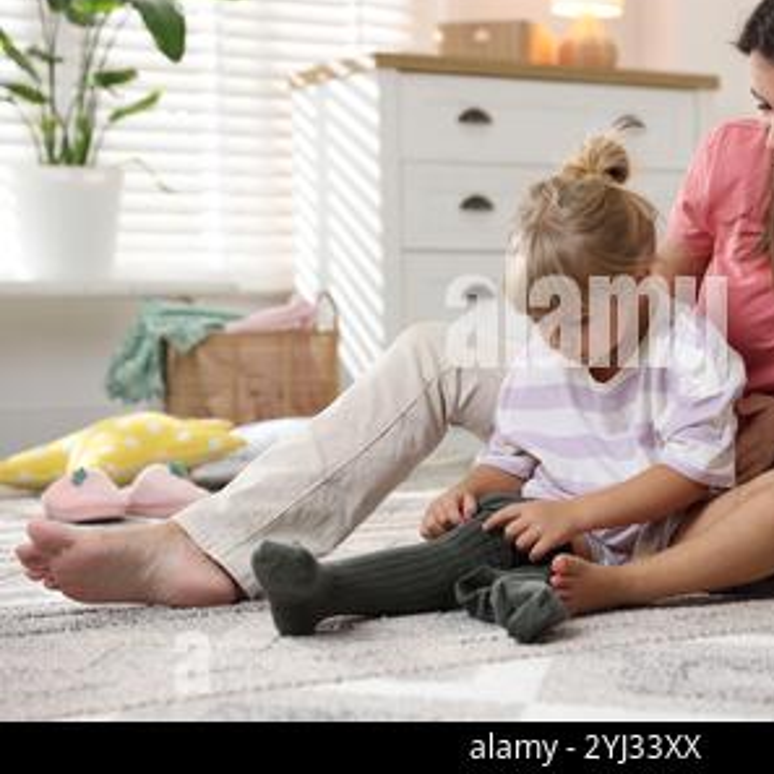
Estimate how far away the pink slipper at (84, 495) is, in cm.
201.8
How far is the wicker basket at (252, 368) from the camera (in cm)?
290.4
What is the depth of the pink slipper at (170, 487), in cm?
204.1
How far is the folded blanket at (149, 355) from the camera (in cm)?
289.3
